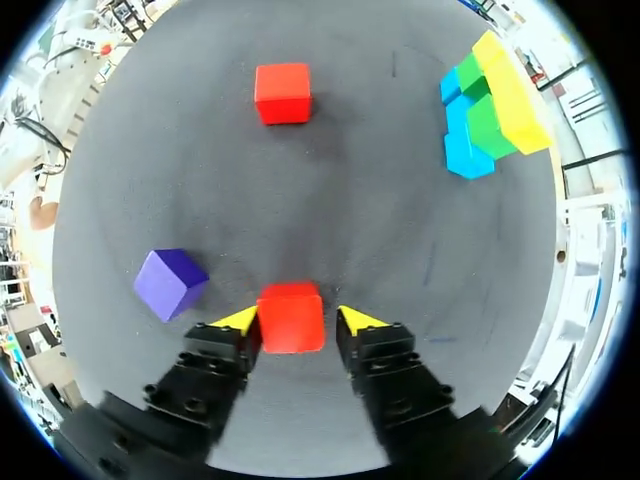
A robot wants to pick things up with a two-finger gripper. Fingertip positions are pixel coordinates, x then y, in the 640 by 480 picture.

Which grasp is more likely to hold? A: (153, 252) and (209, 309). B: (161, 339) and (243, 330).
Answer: A

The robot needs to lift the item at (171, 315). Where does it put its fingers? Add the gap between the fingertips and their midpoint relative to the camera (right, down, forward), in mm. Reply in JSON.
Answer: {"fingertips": [[156, 319], [194, 217]], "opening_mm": 78, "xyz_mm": [-85, 25, 111]}

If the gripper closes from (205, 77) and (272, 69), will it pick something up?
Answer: No

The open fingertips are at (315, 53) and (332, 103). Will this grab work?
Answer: No

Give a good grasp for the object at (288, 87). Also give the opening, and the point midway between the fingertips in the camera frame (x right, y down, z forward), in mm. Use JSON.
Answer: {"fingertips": [[244, 104], [326, 100]], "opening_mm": 53, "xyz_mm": [-14, -85, 116]}

